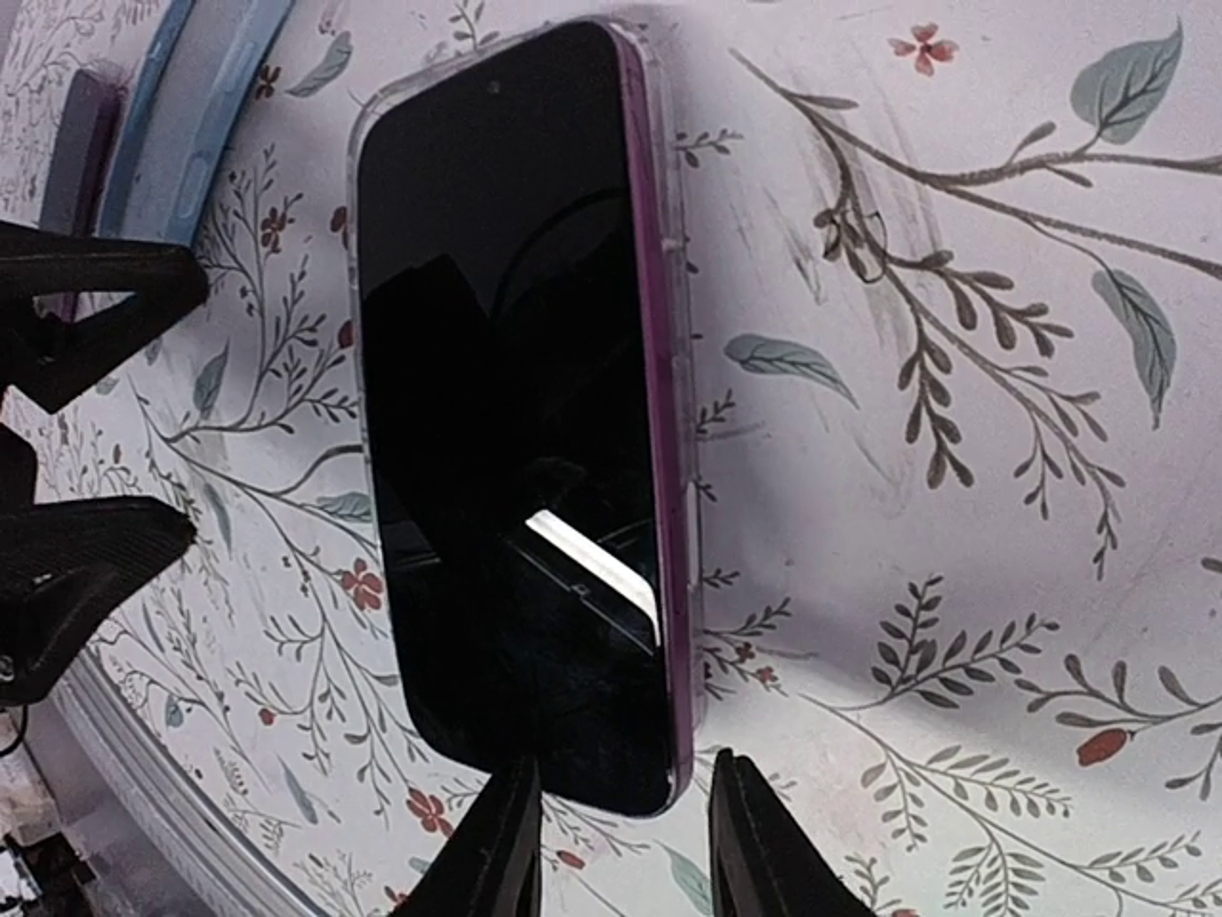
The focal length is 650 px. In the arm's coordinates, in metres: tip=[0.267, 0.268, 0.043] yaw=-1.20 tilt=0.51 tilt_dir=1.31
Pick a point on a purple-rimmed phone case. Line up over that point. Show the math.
Purple-rimmed phone case: pixel (646, 104)
Going straight down, the gripper lands at: (658, 739)
Offset right in the image ~ -0.004 m
Offset up in the image ~ 0.109 m
Image right, in the arm's axes = (cos(yaw), sin(yaw)) = (cos(-1.20), sin(-1.20)) = (0.362, -0.932)
Image up, in the arm's axes = (-sin(yaw), cos(yaw)) = (0.932, 0.362)
Move = offset right * image right + offset up * image up = -0.004 * (0.362, -0.932) + 0.109 * (0.932, 0.362) = (0.100, 0.043) m
Target = tip + move = (0.267, 0.268) + (0.100, 0.043) = (0.367, 0.311) m
Distance to move = sqrt(0.100**2 + 0.043**2) = 0.109 m
Lined up already (within 0.02 m)? 0.109 >= 0.02, so no
